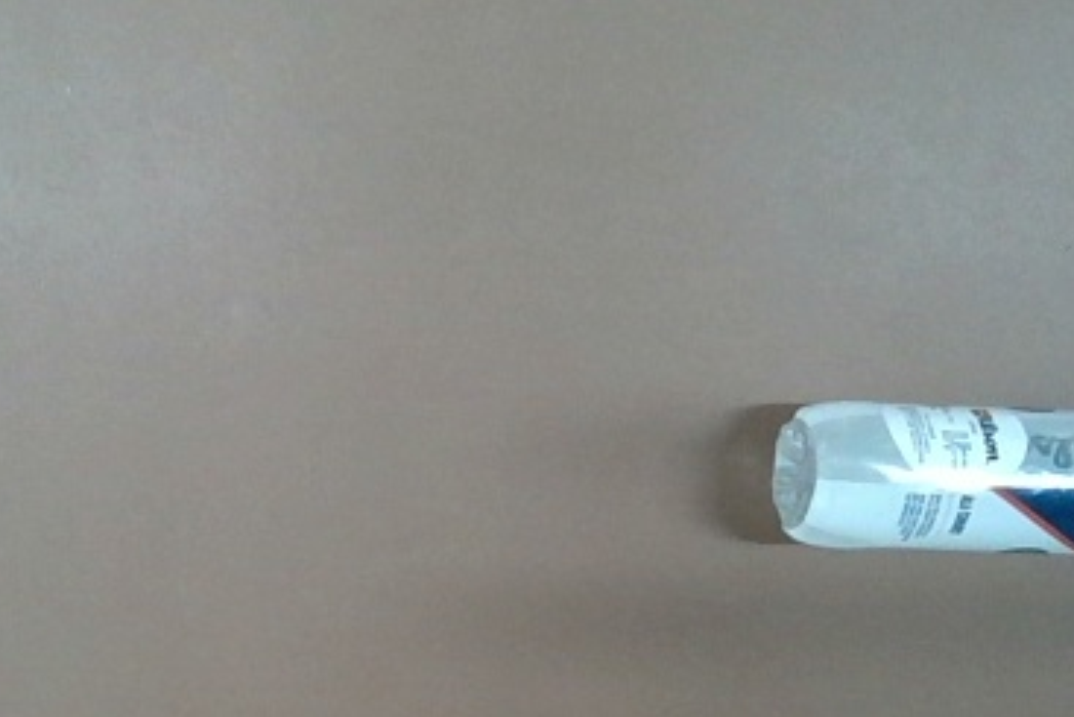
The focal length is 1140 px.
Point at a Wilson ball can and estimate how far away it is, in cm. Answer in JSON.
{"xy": [864, 475], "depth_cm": 54.6}
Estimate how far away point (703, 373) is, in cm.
60.6
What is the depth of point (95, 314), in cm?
59.3
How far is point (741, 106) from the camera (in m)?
0.578
